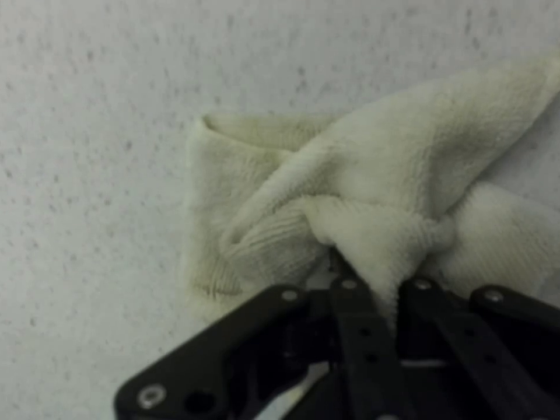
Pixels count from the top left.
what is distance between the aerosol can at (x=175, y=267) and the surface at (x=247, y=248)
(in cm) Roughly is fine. Aerosol can not found.
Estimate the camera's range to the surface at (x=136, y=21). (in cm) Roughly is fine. 15
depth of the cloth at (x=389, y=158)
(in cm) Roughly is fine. 14
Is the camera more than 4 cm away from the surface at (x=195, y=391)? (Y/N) Y.
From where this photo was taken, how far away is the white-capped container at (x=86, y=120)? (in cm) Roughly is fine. No white-capped container in this image.
